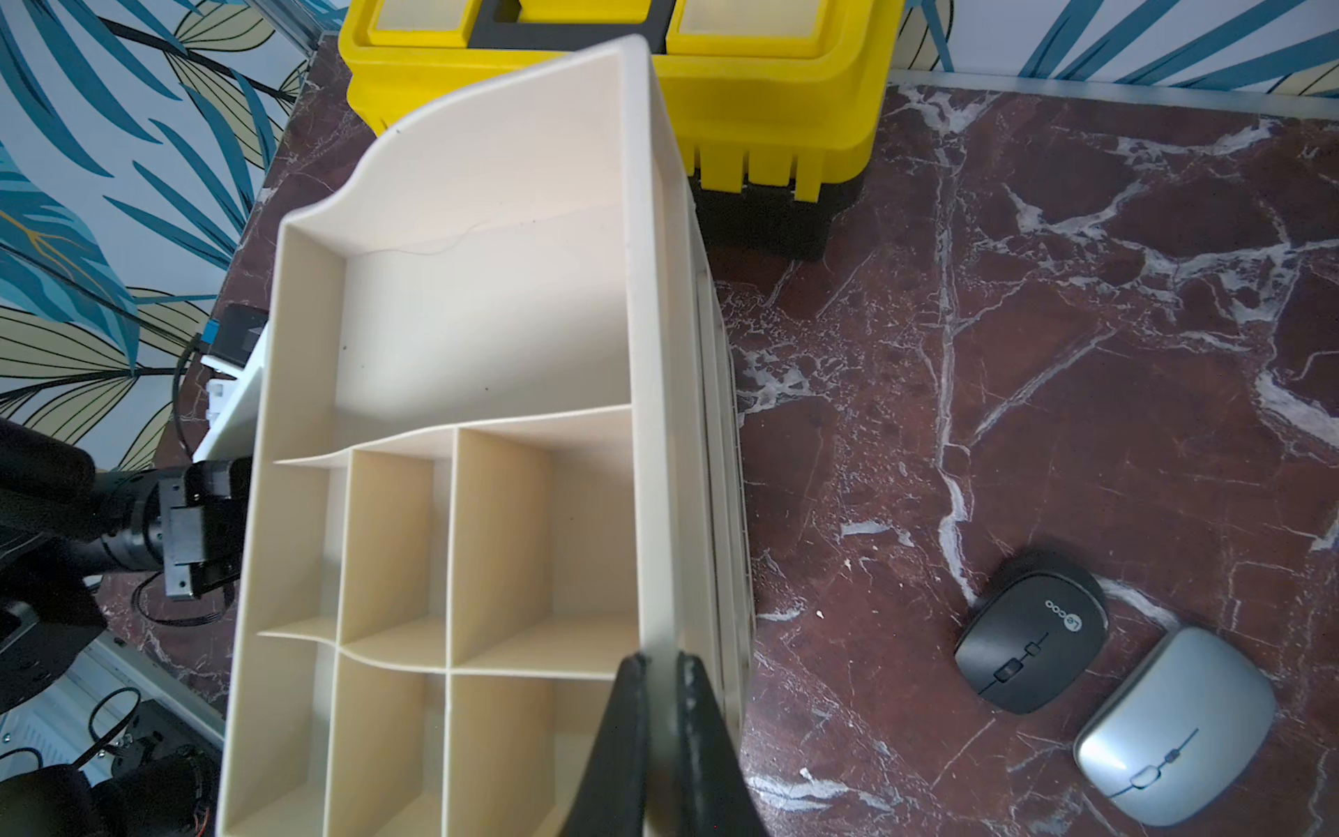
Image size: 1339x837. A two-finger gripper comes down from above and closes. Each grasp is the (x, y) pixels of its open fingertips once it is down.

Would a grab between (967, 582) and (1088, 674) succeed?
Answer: Yes

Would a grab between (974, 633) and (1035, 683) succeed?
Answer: No

